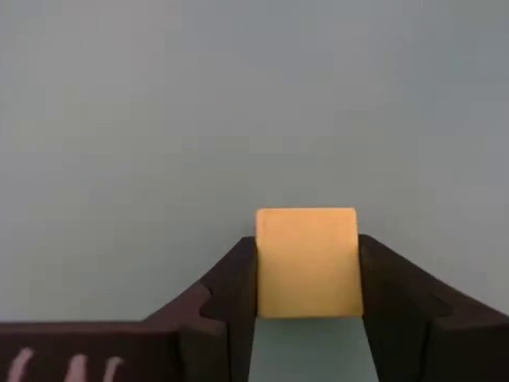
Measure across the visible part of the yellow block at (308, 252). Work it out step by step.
Physical size ≈ 3.0 cm
Edge pixels: (307, 208), (310, 317)
Apparent size = √((310 - 307)² + (317 - 208)²) = 109 px
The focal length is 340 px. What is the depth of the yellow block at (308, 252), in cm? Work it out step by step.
Distance from the camera = focal length · physical size / apparent size = 340 · 3.0 / 109 = 9.4 cm
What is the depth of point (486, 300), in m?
0.119
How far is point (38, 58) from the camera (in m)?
0.141
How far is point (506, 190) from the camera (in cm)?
13.1
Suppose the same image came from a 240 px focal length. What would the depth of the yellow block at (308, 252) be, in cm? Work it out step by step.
Distance from the camera = focal length · physical size / apparent size = 240 · 3.0 / 109 = 6.6 cm
